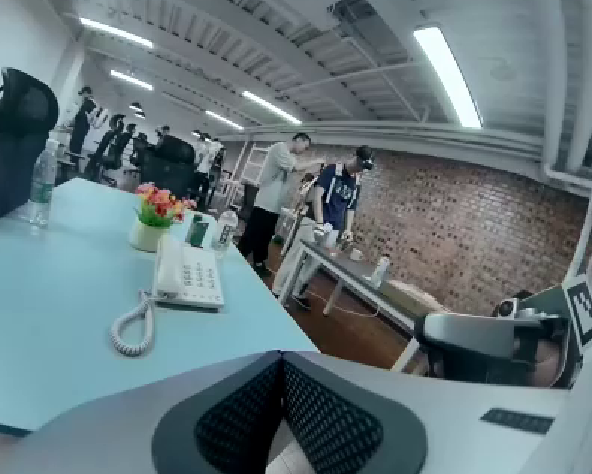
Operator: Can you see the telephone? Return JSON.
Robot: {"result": true}
